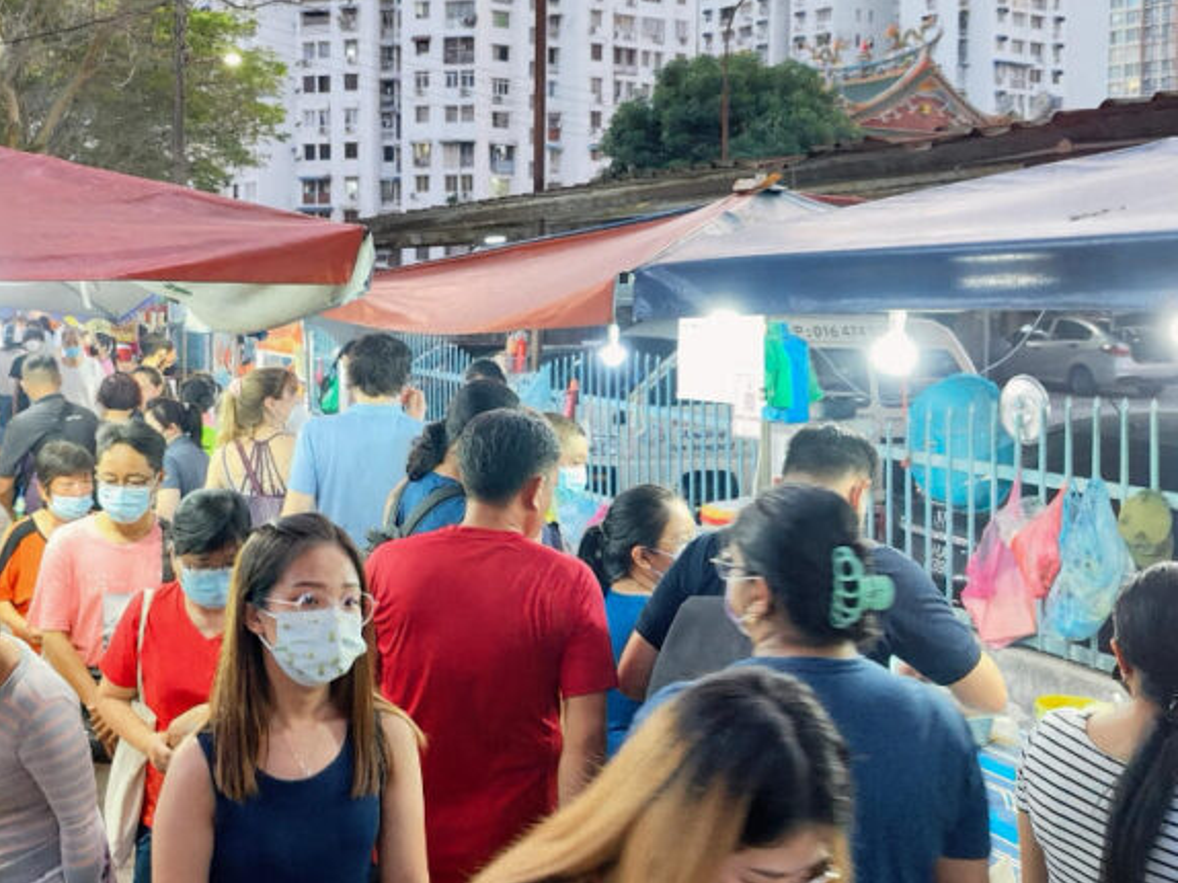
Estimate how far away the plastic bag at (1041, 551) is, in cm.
388.7
